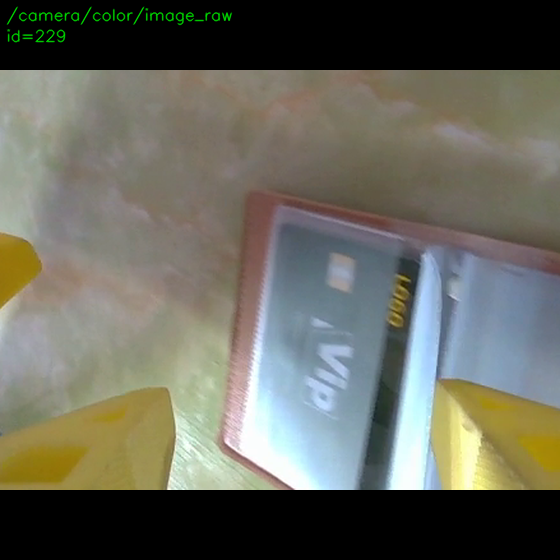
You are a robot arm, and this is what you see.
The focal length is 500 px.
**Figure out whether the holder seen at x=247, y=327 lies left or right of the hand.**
left

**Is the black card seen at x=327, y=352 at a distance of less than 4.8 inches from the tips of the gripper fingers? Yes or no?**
yes

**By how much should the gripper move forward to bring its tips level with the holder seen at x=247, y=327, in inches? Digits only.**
3.2

